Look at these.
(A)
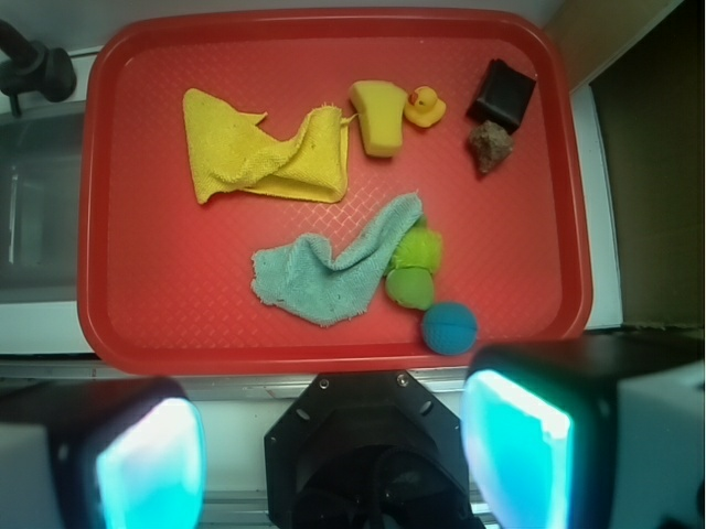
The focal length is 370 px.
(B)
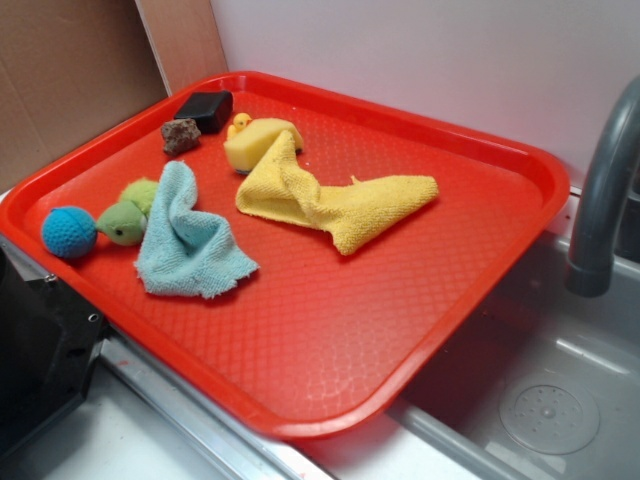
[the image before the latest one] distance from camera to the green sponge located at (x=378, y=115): 27.1 cm
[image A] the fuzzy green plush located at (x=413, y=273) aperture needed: 3.6 cm
